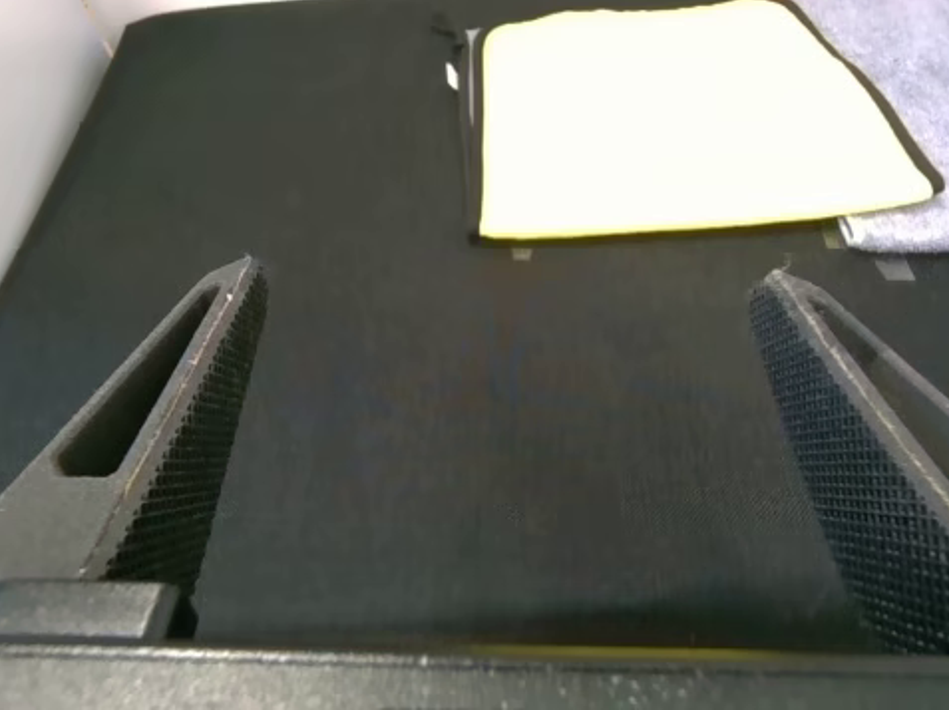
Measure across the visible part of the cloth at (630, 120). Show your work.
Actual size ≈ 30.1 cm
Endpoints: (479, 134), (874, 100)
Size in the image = √((874 - 479)² + (134 - 100)²) = 396 px
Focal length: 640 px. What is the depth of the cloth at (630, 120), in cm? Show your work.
Depth = focal length · actual size / size in the image = 640 · 30.1 / 396 = 48.6 cm
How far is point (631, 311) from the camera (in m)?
0.400
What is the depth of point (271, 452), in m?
0.346
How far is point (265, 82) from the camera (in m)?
0.583
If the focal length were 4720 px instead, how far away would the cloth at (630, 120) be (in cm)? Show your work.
Depth = focal length · actual size / size in the image = 4720 · 30.1 / 396 = 358.8 cm
